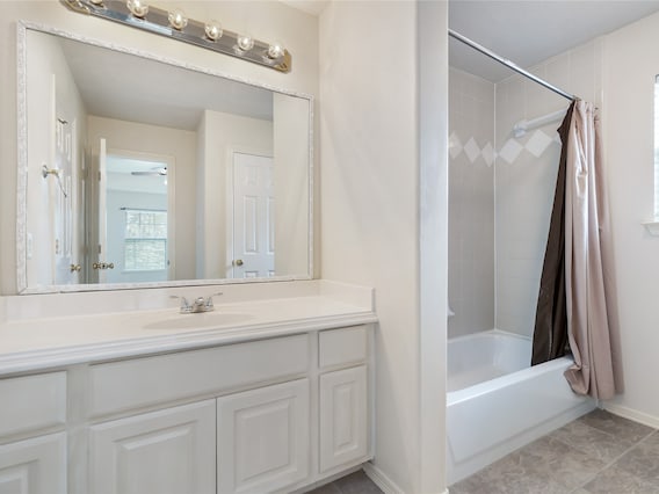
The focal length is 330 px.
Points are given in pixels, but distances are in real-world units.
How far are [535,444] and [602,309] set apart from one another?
0.91 metres

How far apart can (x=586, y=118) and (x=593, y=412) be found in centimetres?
188

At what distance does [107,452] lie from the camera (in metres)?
1.04

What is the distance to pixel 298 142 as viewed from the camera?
1.92m

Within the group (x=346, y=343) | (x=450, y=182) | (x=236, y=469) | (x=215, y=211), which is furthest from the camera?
(x=450, y=182)

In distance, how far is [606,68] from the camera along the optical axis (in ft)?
6.84

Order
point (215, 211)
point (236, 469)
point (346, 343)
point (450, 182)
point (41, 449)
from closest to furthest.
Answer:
point (41, 449) → point (236, 469) → point (346, 343) → point (215, 211) → point (450, 182)

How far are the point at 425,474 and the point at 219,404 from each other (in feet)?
2.80

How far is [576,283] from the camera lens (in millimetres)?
1974

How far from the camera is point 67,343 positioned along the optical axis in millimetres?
1001

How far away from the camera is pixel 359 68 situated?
1.61 m

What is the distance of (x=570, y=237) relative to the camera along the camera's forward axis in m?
1.99

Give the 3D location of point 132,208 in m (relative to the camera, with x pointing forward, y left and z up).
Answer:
(1.56, 0.89, 0.18)

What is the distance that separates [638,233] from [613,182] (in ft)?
1.16

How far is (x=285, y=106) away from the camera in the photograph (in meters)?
1.87

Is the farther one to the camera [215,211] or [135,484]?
[215,211]

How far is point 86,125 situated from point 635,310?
122 inches

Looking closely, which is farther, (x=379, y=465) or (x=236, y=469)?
(x=379, y=465)

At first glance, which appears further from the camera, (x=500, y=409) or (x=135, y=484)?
(x=500, y=409)

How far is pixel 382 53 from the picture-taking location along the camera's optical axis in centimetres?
144

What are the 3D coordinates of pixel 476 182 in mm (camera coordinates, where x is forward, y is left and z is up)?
(2726, -1230, 538)

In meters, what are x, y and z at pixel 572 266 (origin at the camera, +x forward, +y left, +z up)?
(2.00, -1.51, -0.12)

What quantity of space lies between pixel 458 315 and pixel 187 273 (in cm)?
203
